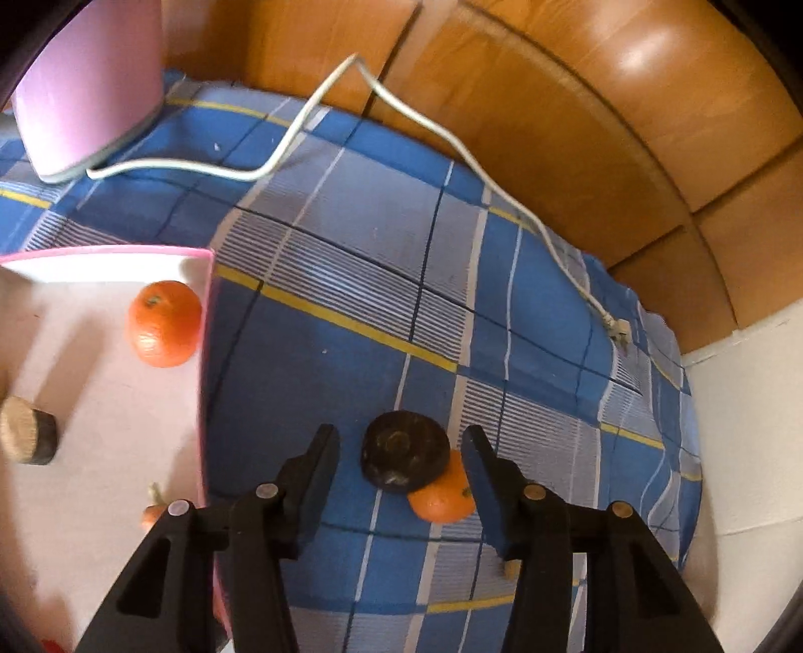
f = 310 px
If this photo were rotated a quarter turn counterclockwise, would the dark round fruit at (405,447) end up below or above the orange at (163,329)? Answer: above
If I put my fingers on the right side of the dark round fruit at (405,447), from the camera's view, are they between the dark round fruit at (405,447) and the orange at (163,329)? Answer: no
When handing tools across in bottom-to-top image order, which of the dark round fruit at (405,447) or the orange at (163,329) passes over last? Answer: the orange
